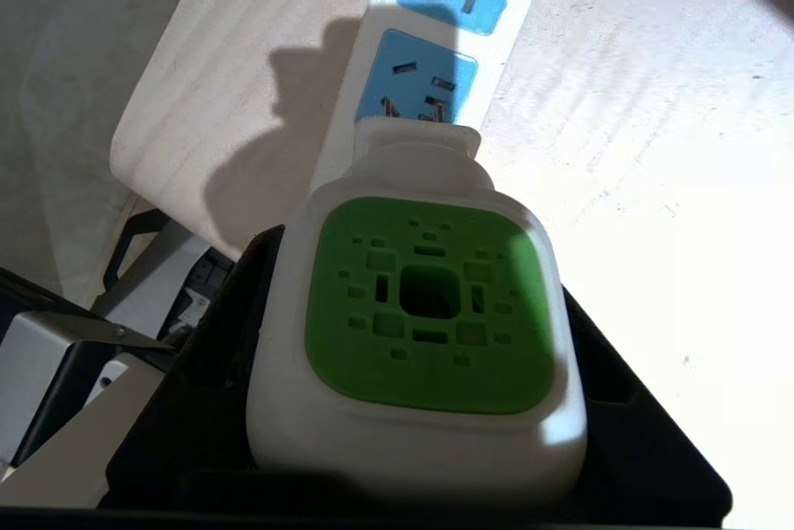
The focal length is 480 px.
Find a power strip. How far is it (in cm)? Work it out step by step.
Position in the image: (433, 45)
Endpoints: (346, 70), (485, 115)
Apparent span = √((485 − 346)² + (115 − 70)²) = 146 px
Real span ≈ 5.1 cm
Depth = focal length × real span / apparent span = 480 × 5.1 / 146 = 16.8 cm
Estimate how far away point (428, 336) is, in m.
0.072
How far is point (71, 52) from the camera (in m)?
0.991
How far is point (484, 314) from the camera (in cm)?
7.3
